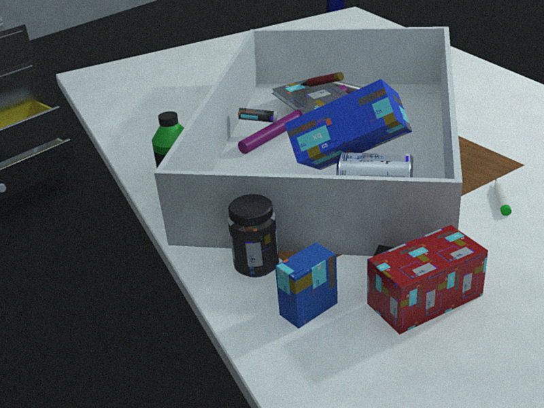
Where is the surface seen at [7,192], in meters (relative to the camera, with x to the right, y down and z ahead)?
(-0.864, -0.039, 2.165)

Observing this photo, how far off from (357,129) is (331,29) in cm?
46.8

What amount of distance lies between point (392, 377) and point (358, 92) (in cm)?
41.9

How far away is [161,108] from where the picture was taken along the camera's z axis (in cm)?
137.4

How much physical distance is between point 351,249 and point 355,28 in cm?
60.7

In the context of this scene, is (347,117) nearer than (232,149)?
Yes

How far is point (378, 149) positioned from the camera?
1.147m

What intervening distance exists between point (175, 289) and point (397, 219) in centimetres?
116.8

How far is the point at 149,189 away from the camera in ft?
3.595

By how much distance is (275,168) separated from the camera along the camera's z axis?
43.91 inches

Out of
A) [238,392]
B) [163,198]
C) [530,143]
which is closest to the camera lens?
[163,198]

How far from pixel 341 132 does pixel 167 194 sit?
264 millimetres

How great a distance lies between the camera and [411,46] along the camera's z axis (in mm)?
1331

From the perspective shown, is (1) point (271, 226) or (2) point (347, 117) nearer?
(1) point (271, 226)

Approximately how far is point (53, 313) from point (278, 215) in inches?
46.98

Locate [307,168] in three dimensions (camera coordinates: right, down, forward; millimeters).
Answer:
(60, -58, 1107)

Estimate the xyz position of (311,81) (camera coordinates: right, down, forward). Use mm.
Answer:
(77, -236, 1281)

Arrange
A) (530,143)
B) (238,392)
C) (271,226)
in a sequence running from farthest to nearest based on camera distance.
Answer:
(238,392)
(530,143)
(271,226)

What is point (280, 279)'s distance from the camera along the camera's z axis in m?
0.774

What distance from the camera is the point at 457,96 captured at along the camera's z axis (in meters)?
1.314

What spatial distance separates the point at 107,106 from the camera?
1.405 meters

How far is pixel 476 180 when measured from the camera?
104.1cm
